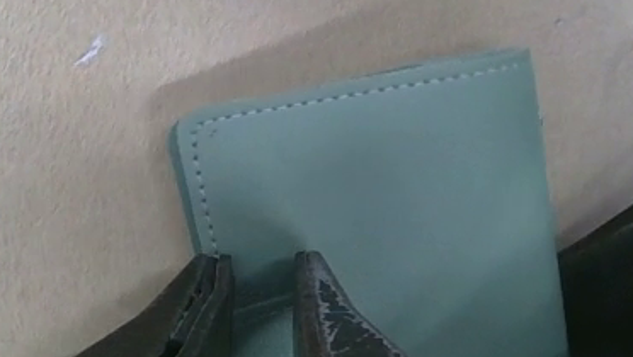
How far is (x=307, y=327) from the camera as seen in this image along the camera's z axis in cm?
10.1

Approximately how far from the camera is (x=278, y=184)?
148 mm

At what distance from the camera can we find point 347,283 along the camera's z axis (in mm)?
153

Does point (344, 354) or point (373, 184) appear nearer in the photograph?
point (344, 354)

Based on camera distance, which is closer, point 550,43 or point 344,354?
point 344,354

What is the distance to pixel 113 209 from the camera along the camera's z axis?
0.15 metres

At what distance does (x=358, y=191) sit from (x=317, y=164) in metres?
0.01

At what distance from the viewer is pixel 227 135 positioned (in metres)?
0.14

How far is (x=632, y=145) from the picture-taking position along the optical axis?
205 millimetres

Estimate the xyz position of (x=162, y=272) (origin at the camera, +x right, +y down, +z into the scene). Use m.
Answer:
(-0.033, 0.020, 0.156)

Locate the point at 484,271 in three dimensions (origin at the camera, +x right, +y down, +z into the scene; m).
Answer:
(0.036, 0.020, 0.159)

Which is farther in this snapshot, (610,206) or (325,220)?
(610,206)

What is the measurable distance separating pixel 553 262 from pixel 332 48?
69 millimetres

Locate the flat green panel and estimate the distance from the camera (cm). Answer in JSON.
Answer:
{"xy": [385, 209], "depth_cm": 15.2}

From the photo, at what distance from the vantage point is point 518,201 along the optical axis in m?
0.16

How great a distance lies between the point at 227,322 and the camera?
13.1 cm

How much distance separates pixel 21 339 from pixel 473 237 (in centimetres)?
9.5

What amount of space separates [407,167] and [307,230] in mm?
24
